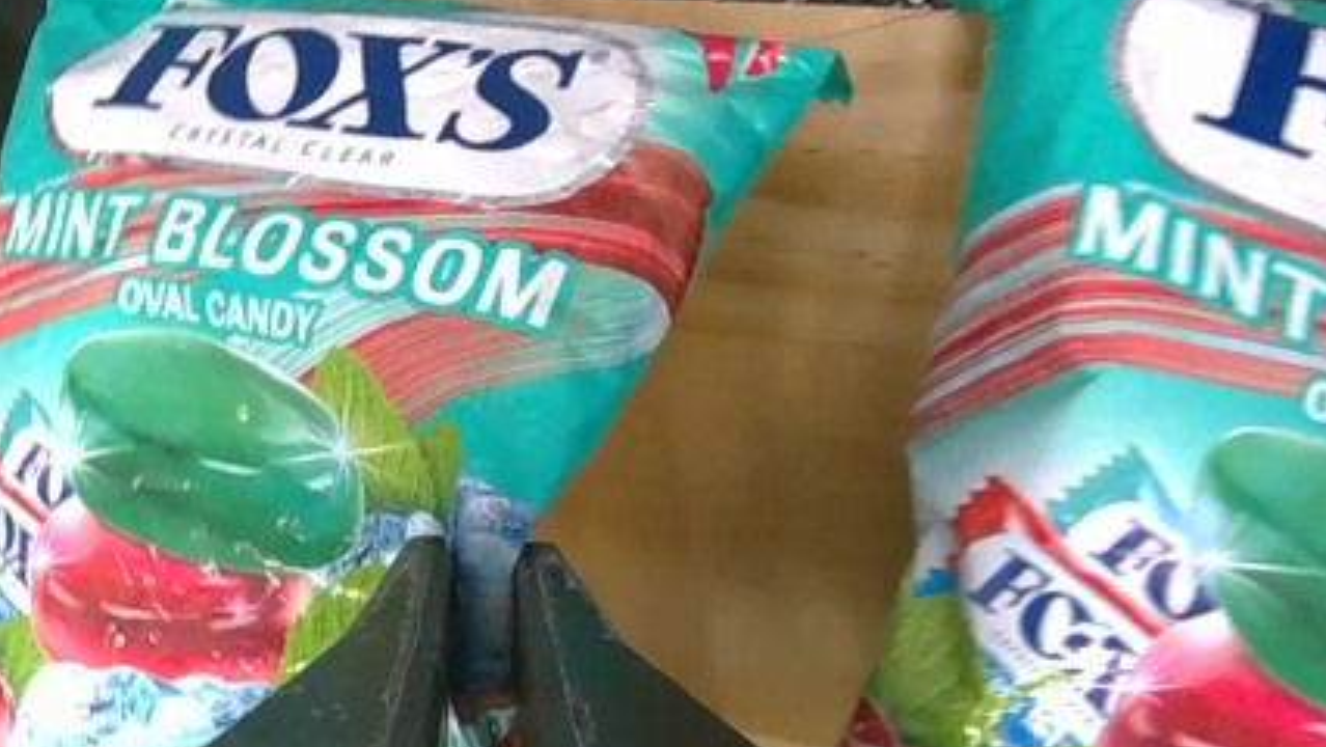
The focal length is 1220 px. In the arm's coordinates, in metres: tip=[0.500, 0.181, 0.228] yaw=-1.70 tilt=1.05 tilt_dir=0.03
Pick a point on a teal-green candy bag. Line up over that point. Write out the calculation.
Teal-green candy bag: at (284, 399)
Spot straight below the gripper: (483, 570)
Gap right in the image: about -0.026 m
Gap up in the image: about 0.022 m
Image right, in the arm's axes = (cos(yaw), sin(yaw)) = (cos(-1.70), sin(-1.70)) = (-0.129, -0.992)
Image up, in the arm's axes = (-sin(yaw), cos(yaw)) = (0.992, -0.129)
Move = gap right * image right + gap up * image up = -0.026 * (-0.129, -0.992) + 0.022 * (0.992, -0.129) = (0.025, 0.023) m
Target = tip + move = (0.500, 0.181) + (0.025, 0.023) = (0.525, 0.204) m
Length of the move = sqrt(0.025^2 + 0.023^2) = 0.034 m
Lined up before moving (within 0.02 m)? 0.034 >= 0.02, so no
